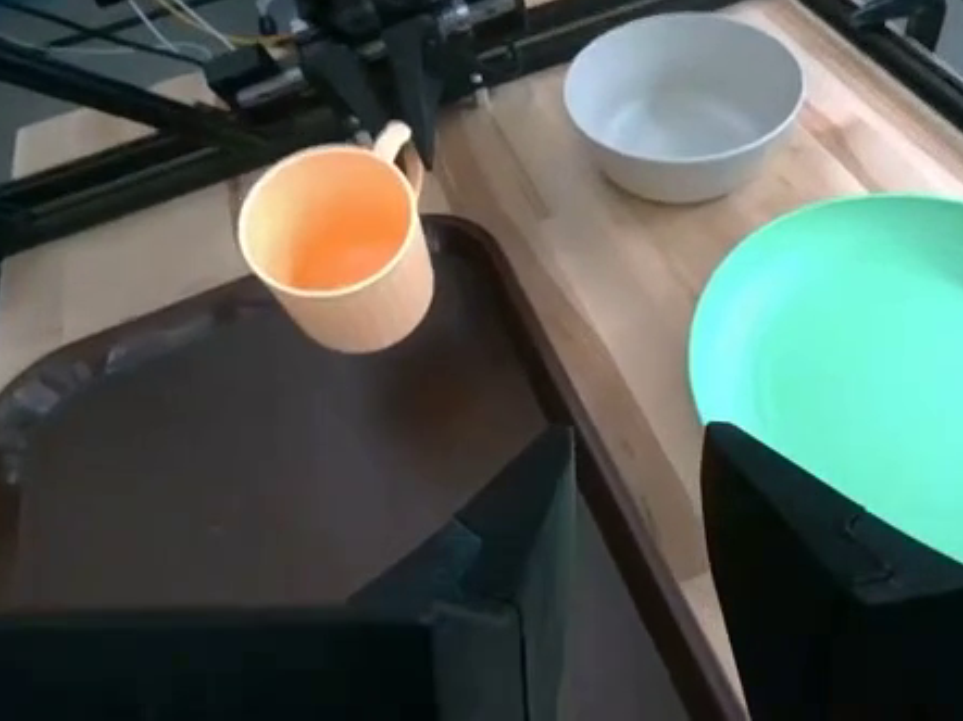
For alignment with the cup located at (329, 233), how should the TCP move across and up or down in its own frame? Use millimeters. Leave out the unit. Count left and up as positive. 144, -31
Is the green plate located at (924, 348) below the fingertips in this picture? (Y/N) N
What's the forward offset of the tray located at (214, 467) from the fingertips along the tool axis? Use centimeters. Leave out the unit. 27.6
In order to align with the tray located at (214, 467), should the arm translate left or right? left
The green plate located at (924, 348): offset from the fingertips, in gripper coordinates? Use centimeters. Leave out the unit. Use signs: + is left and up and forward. -20.3, -9.9, 29.1
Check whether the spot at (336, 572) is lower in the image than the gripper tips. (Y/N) Y
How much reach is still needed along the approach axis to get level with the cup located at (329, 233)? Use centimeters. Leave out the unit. 29.3
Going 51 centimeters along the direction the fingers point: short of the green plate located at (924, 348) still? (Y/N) N
